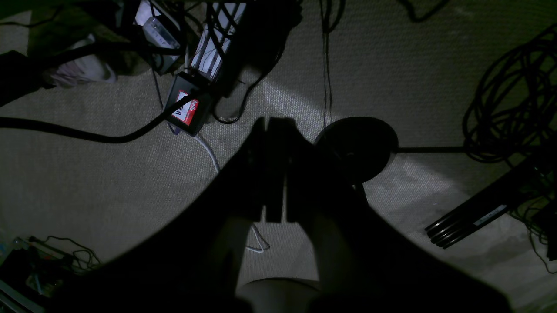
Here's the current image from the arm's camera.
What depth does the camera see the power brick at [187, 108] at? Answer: about 57.5 cm
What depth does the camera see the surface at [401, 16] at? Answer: about 49.7 cm
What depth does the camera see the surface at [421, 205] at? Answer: about 76.5 cm
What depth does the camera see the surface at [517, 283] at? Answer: about 89.7 cm
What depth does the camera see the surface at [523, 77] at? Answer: about 53.7 cm
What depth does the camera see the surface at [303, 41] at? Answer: about 54.5 cm
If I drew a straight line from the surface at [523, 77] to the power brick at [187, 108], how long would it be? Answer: about 78.5 cm
